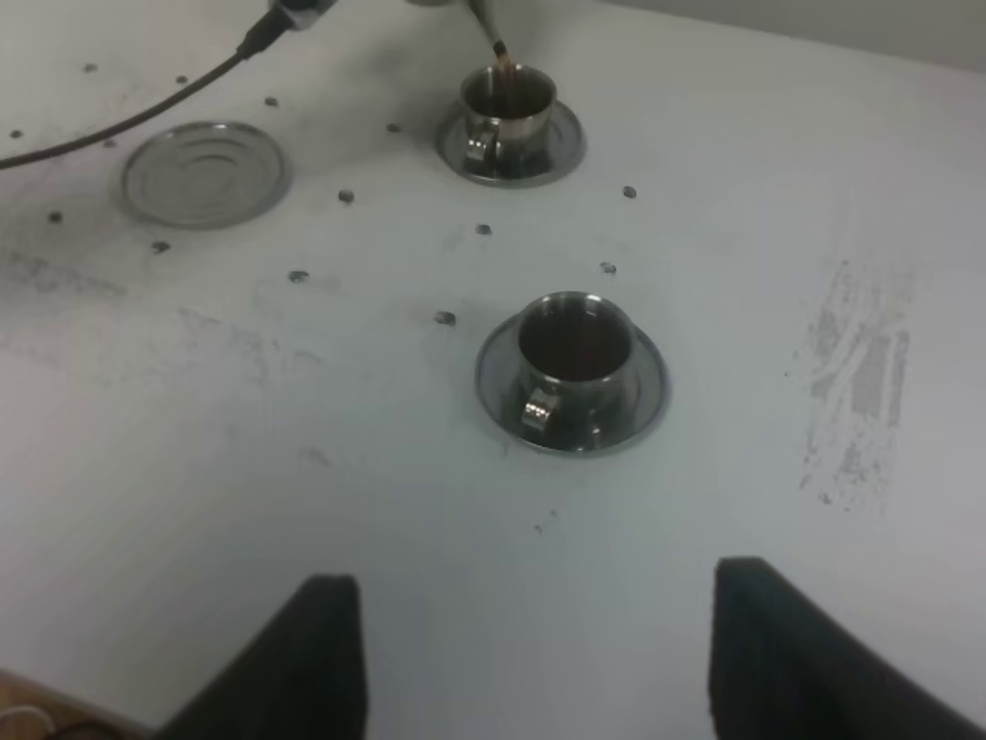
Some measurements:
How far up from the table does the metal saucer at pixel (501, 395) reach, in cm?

around 1.5 centimetres

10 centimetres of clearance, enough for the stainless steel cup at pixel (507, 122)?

yep

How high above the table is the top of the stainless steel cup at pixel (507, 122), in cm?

around 4.1 centimetres

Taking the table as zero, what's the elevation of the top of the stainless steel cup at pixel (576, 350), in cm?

around 4.3 centimetres

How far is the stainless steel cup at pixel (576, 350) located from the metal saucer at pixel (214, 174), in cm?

around 26.6 centimetres

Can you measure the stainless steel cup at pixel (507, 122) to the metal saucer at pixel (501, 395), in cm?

around 18.4 centimetres

